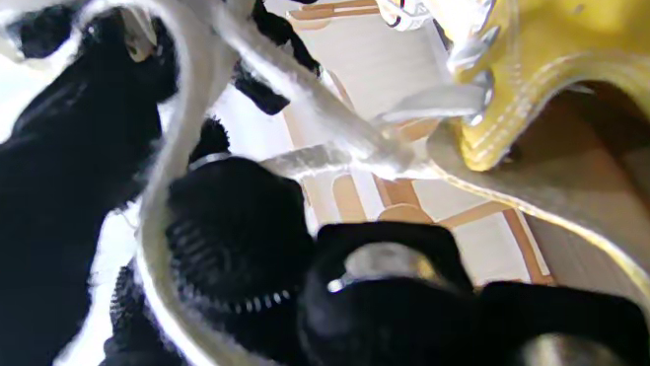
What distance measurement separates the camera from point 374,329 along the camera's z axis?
0.259 feet

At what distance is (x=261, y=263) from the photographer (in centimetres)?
9.2

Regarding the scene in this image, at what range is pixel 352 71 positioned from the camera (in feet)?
1.75

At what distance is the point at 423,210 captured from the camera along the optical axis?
1.532ft

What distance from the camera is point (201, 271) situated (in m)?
0.09

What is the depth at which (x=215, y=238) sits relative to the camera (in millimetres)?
93

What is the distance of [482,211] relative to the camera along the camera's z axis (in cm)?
45.7

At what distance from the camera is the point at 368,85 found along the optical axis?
0.53 meters
